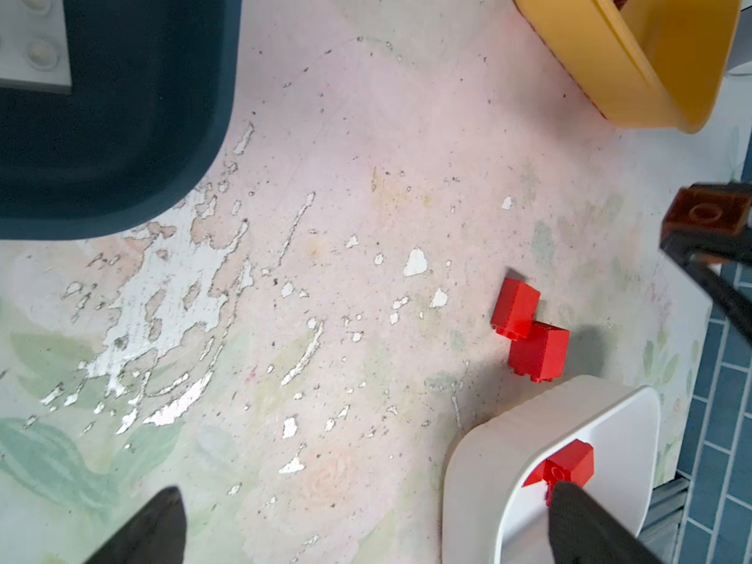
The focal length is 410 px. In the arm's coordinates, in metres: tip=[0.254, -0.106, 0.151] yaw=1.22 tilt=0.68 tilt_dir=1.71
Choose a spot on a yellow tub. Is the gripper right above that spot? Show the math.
Yellow tub: pixel (617, 41)
Going straight down, the gripper lands at: (207, 323)
Error right in the picture ≈ 0.252 m
Error up in the picture ≈ 0.150 m
Picture right, in the arm's axes = (cos(yaw), sin(yaw)) = (cos(1.22), sin(1.22)) = (0.344, 0.939)
Picture up, in the arm's axes = (-sin(yaw), cos(yaw)) = (-0.939, 0.344)
Move = error right × picture right + error up × picture up = 0.252 × (0.344, 0.939) + 0.150 × (-0.939, 0.344) = (-0.054, 0.288) m
Goal = tip + move = (0.254, -0.106) + (-0.054, 0.288) = (0.200, 0.182) m
Distance to move = √((-0.054)² + 0.288²) = 0.293 m
Lined up (within 0.02 m)? 0.293 ≥ 0.02, so no
